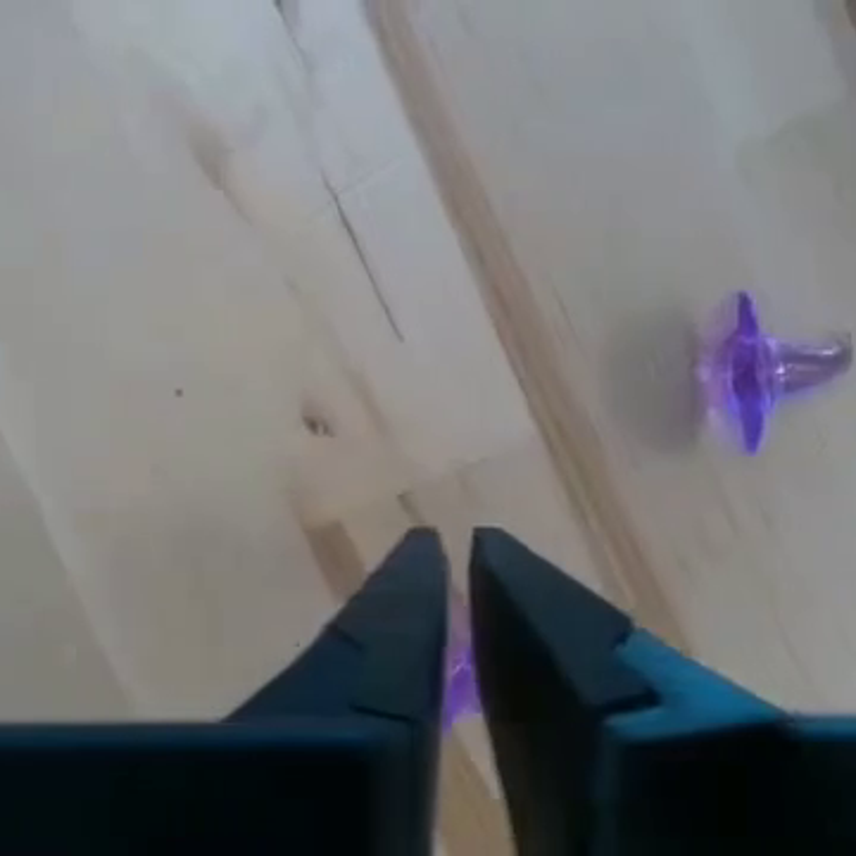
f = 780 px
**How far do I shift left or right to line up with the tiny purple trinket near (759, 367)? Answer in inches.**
Right by 1.9 inches.

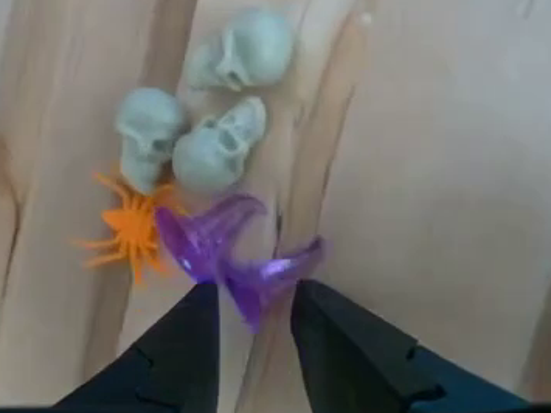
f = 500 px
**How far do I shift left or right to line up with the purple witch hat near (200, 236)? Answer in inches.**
Left by 0.6 inches.

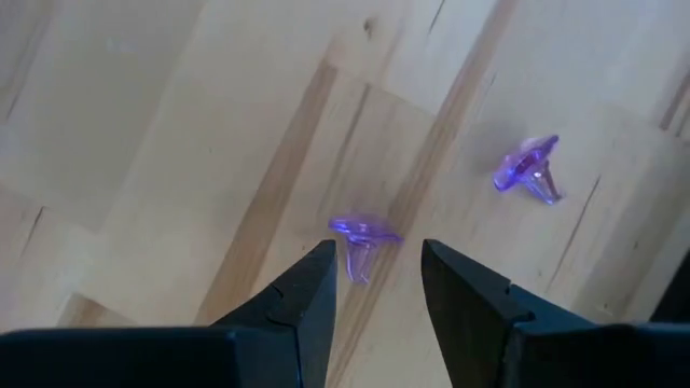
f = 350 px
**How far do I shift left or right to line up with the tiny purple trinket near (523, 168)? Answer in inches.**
Right by 1.9 inches.

